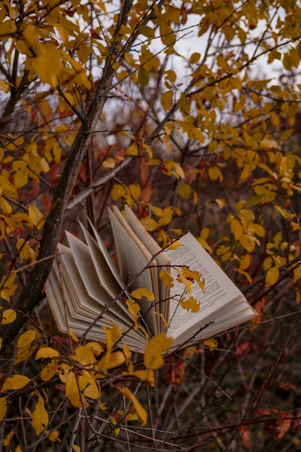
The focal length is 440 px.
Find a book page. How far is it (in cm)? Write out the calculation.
Position in the image: (134, 267)
Endpoints: (109, 208), (157, 333)
Size in pixels = √((157 - 109)² + (333 - 208)²) = 134 px
True size ≈ 16.2 cm
Distance = focal length · true size / size in pixels = 440 · 16.2 / 134 = 53.2 cm
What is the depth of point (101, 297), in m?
0.53
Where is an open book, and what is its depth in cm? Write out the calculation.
Position in the image: (105, 284)
Endpoints: (50, 273), (255, 311)
Size in pixels = √((255 - 50)² + (311 - 273)²) = 208 px
True size ≈ 25.4 cm
Distance = focal length · true size / size in pixels = 440 · 25.4 / 208 = 53.7 cm
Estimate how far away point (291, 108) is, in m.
0.76
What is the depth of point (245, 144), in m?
0.71
